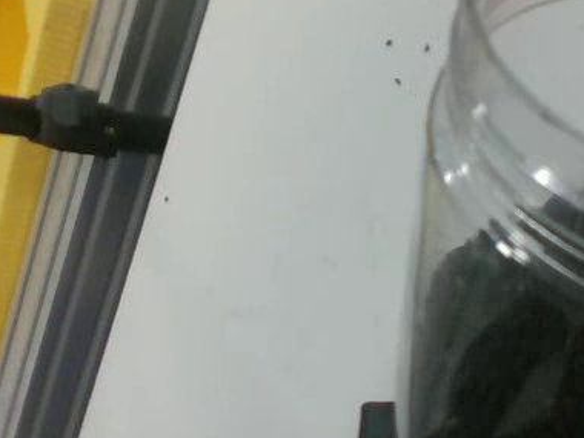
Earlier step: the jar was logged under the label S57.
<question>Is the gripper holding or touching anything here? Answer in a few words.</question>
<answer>Nothing that can be seen</answer>
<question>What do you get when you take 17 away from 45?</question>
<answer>Taking 17 away from 45 leaves 28.</answer>
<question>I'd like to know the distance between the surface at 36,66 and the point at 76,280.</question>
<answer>0.152 m</answer>
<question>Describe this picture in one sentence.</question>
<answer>A clear plastic jar with dark contents stands on a white surface with a few dark specks on it, beside a dark rail-like edge and something yellow.</answer>
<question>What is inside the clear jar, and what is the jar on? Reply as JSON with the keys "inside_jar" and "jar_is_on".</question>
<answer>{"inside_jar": "dark material", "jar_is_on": "white surface"}</answer>
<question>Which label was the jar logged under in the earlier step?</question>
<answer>The jar was logged under the label S57.</answer>
